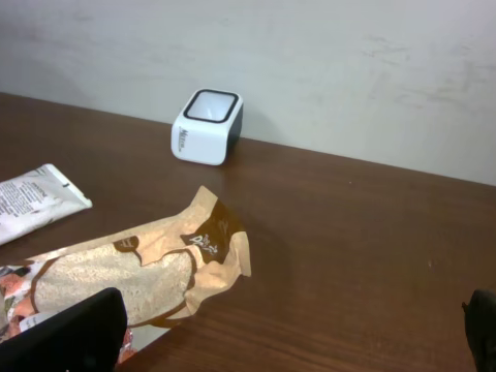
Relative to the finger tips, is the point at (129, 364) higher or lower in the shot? lower
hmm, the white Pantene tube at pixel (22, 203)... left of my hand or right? left
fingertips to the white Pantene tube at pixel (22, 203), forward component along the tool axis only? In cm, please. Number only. 23.5
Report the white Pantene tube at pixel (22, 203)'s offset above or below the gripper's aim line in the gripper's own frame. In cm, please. down: 9.1
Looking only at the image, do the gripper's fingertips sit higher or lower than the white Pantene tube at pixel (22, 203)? lower
